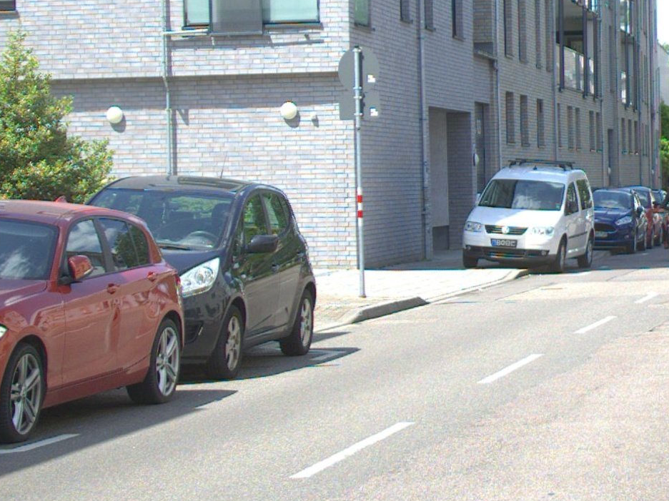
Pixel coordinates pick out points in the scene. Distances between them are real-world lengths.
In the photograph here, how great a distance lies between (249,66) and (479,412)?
84.0ft

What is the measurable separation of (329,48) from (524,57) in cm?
1846

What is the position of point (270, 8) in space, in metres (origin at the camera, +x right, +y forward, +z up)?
(-1.06, 40.86, 4.02)

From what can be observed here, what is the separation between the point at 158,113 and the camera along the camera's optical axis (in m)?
41.5

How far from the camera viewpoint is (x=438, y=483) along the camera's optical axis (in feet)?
38.4

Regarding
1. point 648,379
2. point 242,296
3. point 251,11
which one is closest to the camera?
point 648,379

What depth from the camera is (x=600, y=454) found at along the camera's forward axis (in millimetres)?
13028

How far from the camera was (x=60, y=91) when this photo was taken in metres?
33.7

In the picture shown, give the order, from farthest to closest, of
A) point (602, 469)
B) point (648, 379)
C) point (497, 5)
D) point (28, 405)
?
1. point (497, 5)
2. point (648, 379)
3. point (28, 405)
4. point (602, 469)

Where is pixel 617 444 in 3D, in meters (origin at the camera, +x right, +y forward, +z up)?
(1.56, 13.50, -1.07)

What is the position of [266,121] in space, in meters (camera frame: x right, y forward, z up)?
(-1.14, 41.10, 2.15)

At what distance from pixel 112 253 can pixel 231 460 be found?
4.83 meters

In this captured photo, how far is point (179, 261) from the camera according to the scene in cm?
1801

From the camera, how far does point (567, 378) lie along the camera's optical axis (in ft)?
59.7

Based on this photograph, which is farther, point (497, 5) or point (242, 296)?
point (497, 5)

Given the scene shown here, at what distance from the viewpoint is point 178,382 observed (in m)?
17.7

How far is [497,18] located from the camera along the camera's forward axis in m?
56.6

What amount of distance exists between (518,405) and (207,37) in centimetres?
2549

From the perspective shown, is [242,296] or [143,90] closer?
[242,296]

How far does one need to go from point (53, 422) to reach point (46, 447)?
143cm

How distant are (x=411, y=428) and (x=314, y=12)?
2662 cm

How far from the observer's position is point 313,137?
41.0 meters
